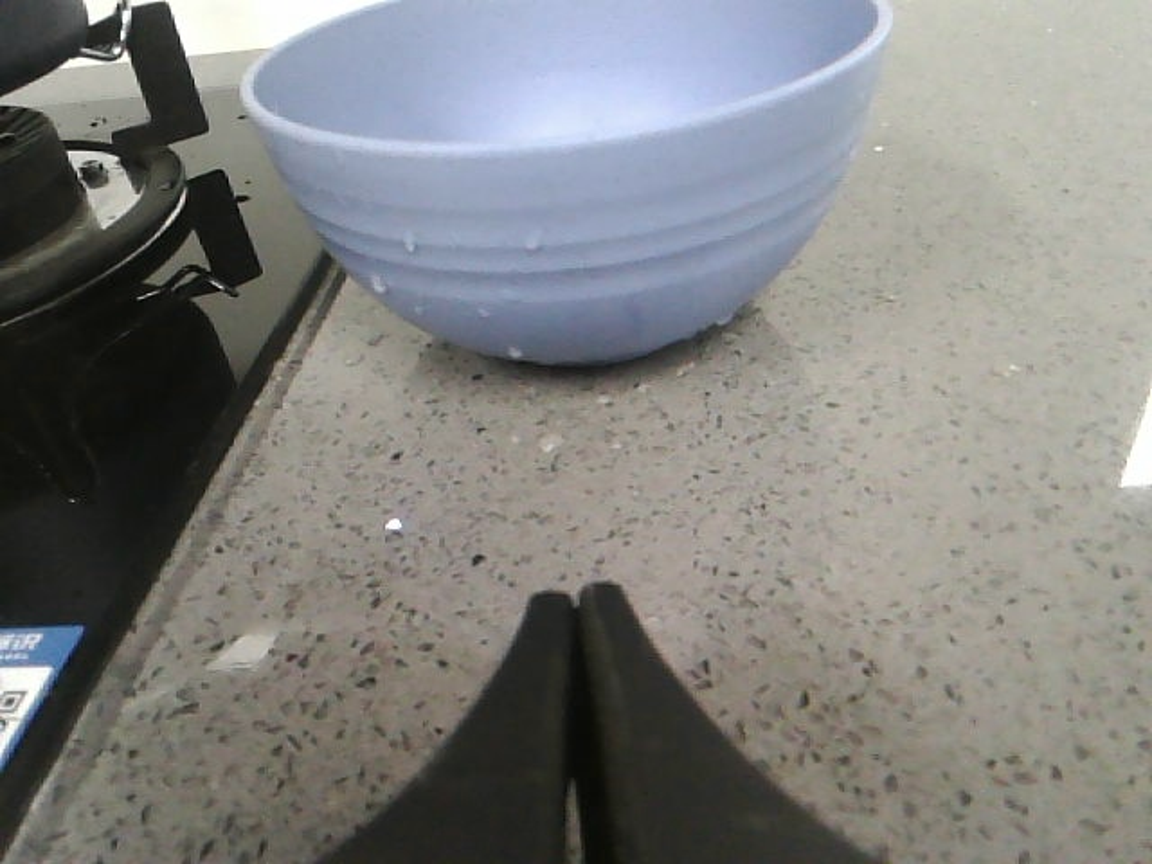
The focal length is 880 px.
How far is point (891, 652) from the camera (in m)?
0.149
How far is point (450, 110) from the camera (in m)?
0.273
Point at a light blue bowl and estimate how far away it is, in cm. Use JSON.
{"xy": [562, 180], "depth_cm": 15.6}
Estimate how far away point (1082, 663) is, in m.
0.145
